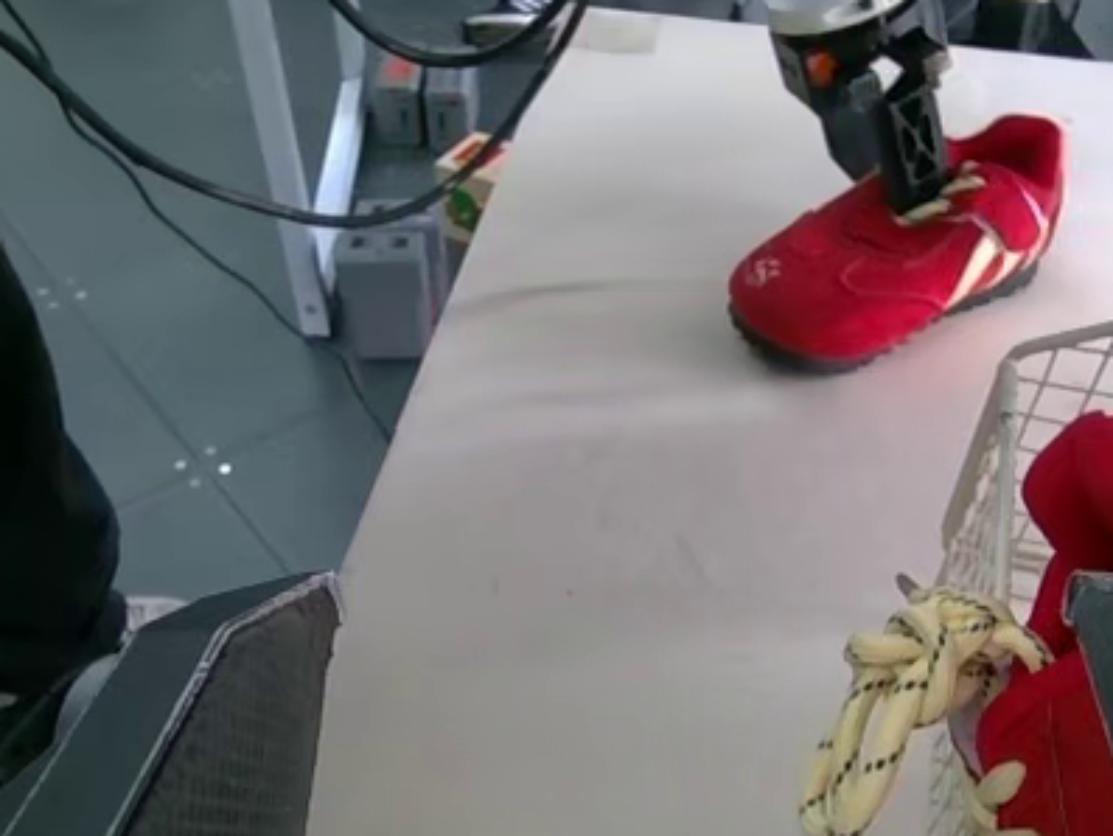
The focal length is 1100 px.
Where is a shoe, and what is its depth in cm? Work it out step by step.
Position in the image: (853, 276)
Opposite edges: (742, 330), (1060, 177)
Size in pixels = sqrt((1060 - 742)^2 + (330 - 177)^2) = 353 px
Real size: about 14.9 cm
Distance from the camera = focal length * real size / size in pixels = 1100 * 14.9 / 353 = 46.4 cm
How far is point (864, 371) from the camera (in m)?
0.439
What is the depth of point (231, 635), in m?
0.080
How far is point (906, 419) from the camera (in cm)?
42.3
